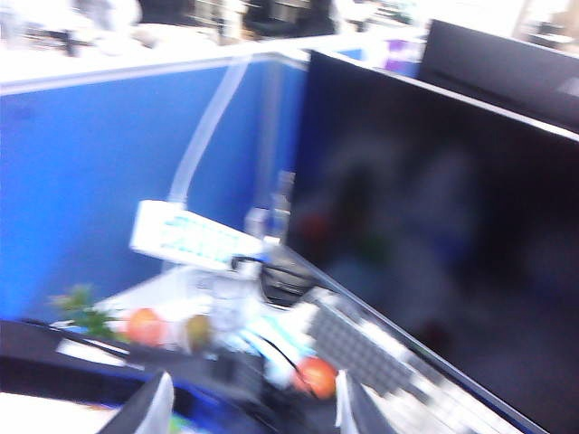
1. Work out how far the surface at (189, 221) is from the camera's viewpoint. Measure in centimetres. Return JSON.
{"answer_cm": 80.8}
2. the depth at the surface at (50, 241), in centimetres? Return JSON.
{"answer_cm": 68.1}
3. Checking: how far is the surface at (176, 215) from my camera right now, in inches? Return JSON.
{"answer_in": 30.5}
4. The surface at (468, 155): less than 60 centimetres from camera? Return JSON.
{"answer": true}
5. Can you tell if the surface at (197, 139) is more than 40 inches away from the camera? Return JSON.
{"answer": false}
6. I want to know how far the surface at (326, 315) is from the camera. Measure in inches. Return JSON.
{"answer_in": 31.7}
